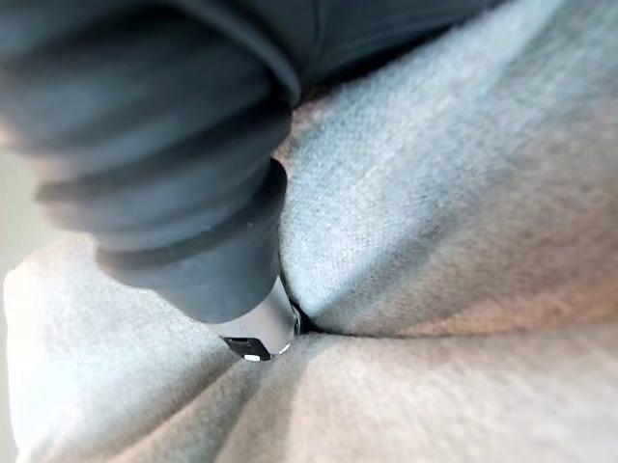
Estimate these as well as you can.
**Question:** Find the depth of point (215, 289). I need it in inches.
**Answer:** 2.8 inches

**Question:** Which is nearer to us in this shot, point (168, 226) or point (74, 238)?
**Answer:** point (168, 226)

**Question:** What is the true 3D distance from point (102, 299) to point (74, 238), in inches?
**Answer:** 1.0 inches

